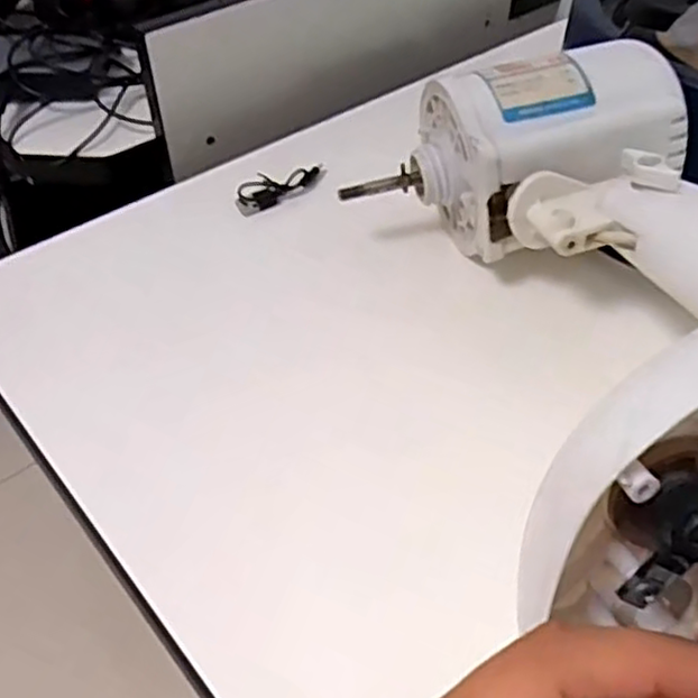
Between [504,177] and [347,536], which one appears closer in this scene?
[504,177]

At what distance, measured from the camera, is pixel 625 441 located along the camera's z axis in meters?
0.167

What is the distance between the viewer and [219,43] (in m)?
0.569

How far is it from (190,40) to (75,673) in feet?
3.661

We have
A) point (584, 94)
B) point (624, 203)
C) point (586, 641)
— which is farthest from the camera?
point (584, 94)

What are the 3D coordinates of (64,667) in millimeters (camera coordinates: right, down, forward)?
(-479, 536, 1267)

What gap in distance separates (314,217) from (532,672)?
39.7cm

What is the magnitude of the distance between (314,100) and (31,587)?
38.40 inches

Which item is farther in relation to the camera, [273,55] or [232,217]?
[273,55]

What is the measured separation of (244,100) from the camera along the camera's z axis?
611mm

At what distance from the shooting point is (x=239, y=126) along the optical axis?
0.622 meters

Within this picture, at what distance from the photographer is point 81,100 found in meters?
0.617

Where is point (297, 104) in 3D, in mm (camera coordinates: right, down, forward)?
(-44, -212, 656)

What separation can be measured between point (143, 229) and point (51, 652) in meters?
1.028

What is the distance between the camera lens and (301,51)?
62.8cm

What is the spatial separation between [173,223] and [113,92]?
0.183m

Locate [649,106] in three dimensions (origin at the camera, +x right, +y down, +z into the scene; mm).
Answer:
(162, -131, 408)

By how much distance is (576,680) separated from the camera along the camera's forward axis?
0.146 m

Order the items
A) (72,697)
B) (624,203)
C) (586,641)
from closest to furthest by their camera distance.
(586,641)
(624,203)
(72,697)

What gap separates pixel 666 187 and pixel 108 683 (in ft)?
4.160

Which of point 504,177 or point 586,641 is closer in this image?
point 586,641

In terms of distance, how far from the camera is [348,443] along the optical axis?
0.503m

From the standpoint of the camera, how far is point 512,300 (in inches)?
18.25
